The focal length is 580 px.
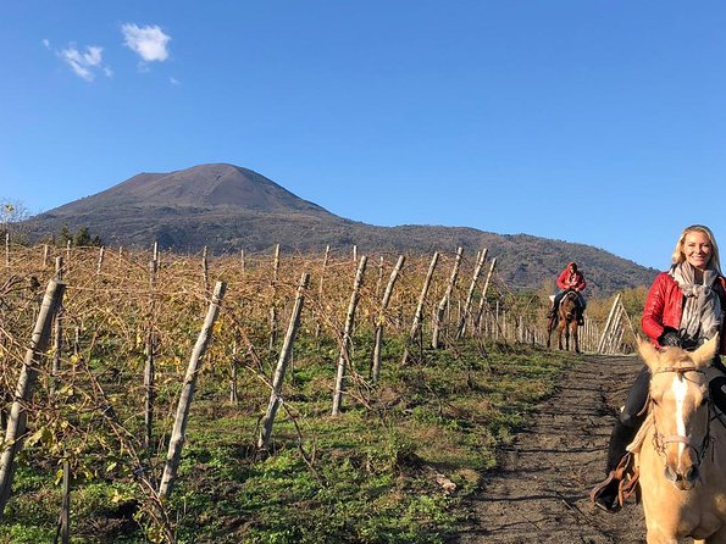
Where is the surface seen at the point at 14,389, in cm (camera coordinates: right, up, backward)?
(-219, -74, -359)

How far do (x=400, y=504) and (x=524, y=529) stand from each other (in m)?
1.34

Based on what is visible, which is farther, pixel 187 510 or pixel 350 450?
pixel 350 450

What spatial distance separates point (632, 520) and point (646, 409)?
2712 mm

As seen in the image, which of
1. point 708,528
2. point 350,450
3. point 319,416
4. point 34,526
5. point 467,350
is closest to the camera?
point 708,528

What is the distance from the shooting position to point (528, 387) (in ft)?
41.0

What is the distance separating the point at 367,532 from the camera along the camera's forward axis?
5.67m

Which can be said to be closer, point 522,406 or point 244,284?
point 244,284

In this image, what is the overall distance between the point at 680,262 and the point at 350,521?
404cm

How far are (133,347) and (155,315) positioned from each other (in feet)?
3.02

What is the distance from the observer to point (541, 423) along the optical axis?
398 inches

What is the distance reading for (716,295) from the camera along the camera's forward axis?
4665mm

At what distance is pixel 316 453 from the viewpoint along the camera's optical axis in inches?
312

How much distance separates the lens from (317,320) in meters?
13.2

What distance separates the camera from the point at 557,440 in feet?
30.3

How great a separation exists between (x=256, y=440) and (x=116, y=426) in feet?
15.6

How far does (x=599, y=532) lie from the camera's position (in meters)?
6.03

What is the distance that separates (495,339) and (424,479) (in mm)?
12185

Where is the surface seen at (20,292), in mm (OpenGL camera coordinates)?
(-2675, -158, -4469)

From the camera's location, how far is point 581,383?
13.8 m

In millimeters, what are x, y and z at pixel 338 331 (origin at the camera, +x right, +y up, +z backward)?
(-238, -576, -5596)

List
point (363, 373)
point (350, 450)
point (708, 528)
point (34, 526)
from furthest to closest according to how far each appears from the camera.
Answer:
point (363, 373) > point (350, 450) > point (34, 526) > point (708, 528)

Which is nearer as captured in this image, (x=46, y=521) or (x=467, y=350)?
(x=46, y=521)
